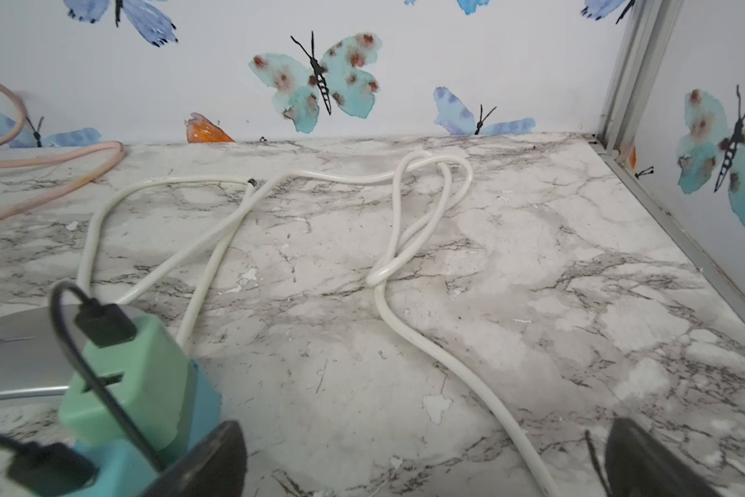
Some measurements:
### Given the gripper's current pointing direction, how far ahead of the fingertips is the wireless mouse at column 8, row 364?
Roughly 84mm ahead of the tips.

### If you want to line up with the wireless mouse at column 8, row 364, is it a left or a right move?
Easy: left.

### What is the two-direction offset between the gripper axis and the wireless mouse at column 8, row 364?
The gripper should go 220mm left and 60mm down.

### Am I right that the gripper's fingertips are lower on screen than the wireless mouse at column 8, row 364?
Yes.

